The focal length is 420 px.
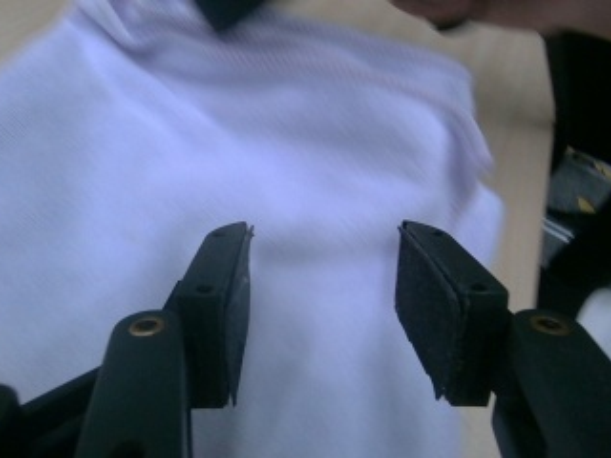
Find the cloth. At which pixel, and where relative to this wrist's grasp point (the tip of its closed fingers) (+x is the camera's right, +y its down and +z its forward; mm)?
(167,144), offset (-71, -49, 85)

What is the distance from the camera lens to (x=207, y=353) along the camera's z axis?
0.072 meters

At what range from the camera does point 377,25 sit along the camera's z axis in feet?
1.036

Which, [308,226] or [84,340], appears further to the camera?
[308,226]

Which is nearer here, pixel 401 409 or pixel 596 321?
pixel 401 409

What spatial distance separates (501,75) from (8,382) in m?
0.363

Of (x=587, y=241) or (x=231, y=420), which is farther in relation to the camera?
(x=587, y=241)

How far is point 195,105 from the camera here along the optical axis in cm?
21.7

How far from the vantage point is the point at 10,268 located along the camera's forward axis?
147 millimetres

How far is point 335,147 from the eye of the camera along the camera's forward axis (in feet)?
0.746

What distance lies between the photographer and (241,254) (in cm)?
8.9

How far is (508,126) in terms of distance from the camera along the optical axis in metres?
0.298

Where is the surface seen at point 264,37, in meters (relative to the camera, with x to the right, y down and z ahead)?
(-0.026, -0.119, 0.256)

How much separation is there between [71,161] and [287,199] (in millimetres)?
99

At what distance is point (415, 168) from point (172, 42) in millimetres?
156

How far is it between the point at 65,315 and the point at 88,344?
1.4cm

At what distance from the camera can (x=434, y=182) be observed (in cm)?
23.1

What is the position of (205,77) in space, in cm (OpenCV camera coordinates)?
(-5.7, -8.5, 23.0)
